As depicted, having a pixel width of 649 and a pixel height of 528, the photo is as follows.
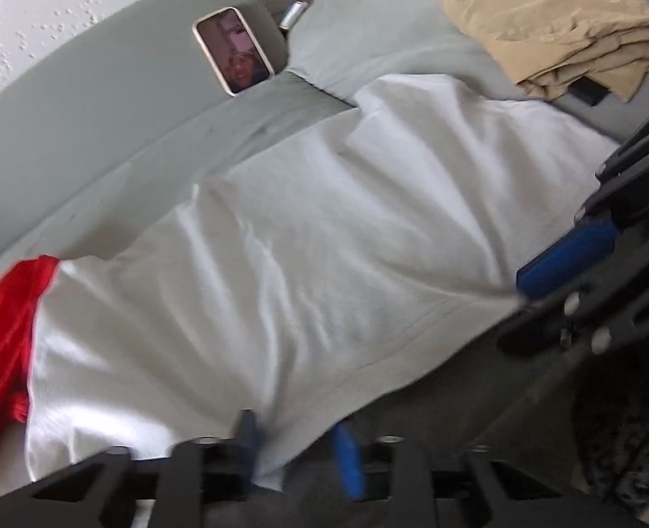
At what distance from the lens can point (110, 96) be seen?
0.576 meters

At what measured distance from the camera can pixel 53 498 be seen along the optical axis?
0.063 meters

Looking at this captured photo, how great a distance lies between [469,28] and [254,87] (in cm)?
37.0

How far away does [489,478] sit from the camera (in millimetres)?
75

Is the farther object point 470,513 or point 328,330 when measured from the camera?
point 328,330

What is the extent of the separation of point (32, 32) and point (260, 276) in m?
0.766

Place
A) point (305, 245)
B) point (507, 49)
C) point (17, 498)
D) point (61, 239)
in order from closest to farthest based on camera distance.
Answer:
point (17, 498), point (305, 245), point (507, 49), point (61, 239)

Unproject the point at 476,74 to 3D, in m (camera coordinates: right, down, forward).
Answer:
(0.137, -0.174, 0.331)

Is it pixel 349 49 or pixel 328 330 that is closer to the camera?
pixel 328 330

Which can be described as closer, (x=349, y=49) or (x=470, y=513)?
(x=470, y=513)

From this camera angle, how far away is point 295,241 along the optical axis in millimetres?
240

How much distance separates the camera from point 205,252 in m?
0.254

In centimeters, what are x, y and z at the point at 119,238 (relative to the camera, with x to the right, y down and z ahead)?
(-20.3, -3.1, 38.1)

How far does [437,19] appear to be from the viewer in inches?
16.27

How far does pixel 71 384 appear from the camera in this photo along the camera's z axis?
189mm

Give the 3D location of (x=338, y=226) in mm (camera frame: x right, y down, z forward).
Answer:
(8, -22, 240)

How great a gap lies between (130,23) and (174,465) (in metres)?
0.715

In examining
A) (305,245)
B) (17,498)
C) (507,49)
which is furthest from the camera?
(507,49)

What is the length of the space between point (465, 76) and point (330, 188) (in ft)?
0.617

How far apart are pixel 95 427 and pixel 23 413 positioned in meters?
0.091

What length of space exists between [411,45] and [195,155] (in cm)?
27.9

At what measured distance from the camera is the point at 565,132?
0.794 ft

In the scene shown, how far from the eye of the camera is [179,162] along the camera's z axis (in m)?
0.471
